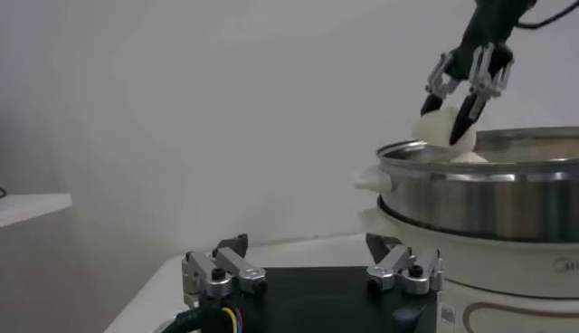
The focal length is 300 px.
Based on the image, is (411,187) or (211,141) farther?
(211,141)

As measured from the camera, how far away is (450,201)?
11.56 inches

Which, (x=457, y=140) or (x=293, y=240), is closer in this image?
(x=457, y=140)

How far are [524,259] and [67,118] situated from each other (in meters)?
0.829

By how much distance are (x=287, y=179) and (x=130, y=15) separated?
0.477 meters

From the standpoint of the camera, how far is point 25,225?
0.702 metres

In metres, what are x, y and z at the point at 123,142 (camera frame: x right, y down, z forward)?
(-0.373, -0.065, 0.666)

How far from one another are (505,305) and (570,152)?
0.944ft

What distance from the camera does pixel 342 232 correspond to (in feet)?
2.303

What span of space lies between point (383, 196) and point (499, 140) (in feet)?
0.793

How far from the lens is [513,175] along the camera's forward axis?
0.258m

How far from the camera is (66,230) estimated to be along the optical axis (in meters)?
0.706

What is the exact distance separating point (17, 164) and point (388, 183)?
807 mm

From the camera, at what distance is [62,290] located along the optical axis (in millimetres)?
736

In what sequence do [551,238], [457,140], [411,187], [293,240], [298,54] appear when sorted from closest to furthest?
[551,238], [411,187], [457,140], [298,54], [293,240]

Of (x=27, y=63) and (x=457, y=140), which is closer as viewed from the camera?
(x=457, y=140)

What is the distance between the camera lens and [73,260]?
2.362ft

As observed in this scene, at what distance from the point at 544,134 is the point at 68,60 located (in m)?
0.897

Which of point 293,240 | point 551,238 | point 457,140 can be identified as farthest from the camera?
point 293,240

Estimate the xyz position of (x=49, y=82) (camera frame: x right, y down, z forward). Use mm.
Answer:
(-523, -192, 643)

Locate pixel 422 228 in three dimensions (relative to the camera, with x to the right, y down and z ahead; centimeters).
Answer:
(14.1, 6.1, 31.6)

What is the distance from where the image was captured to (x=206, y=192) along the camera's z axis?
0.688m

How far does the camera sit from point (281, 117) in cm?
65.4
